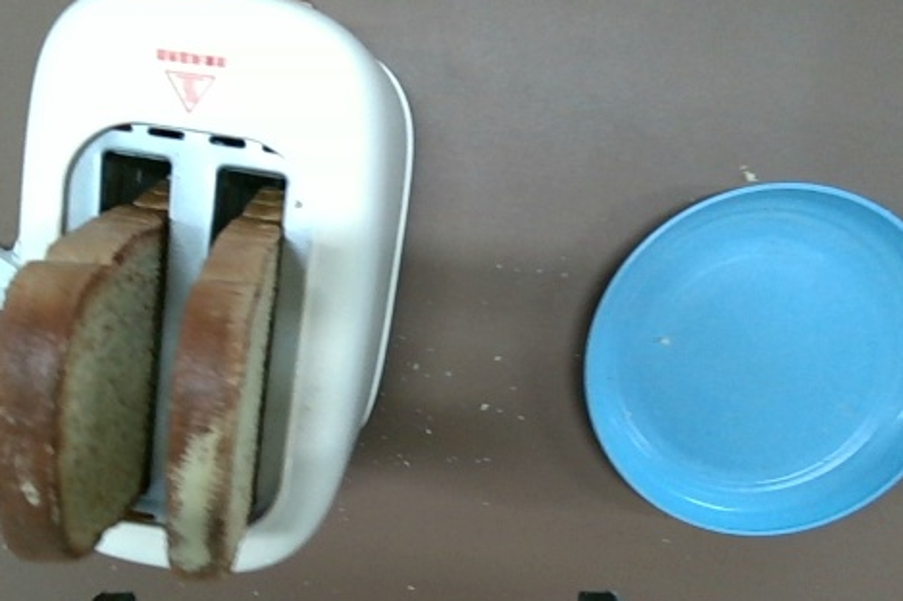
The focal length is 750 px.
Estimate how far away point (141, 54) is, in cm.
24.8
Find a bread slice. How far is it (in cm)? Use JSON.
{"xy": [74, 366], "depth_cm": 20.8}
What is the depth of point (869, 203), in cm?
37.7
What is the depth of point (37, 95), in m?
0.256
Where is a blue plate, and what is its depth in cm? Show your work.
Position in the image: (774, 355)
Endpoints: (774, 183), (774, 532)
Span in the image = 532 - 183 = 349 px
Physical span ≈ 19.6 cm
Distance from the camera = focal length * physical span / span in the image = 750 * 19.6 / 349 = 42.1 cm
